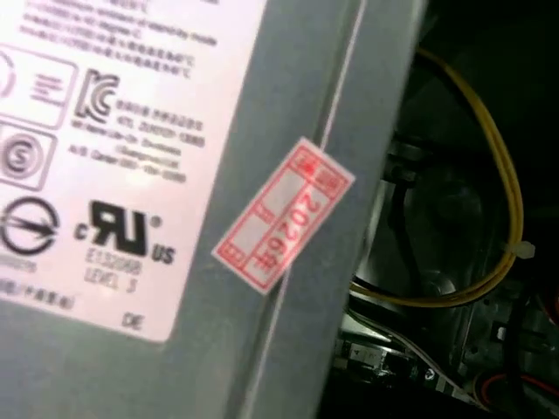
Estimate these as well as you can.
Report the depth difference of the point at 453,340 with respect to the point at 10,190.

around 150 mm

Which of the point at 157,362 and the point at 431,277 is the camera farther from?

the point at 431,277

Which sits in front relative to the camera, the point at 391,161 or the point at 209,147?

the point at 209,147

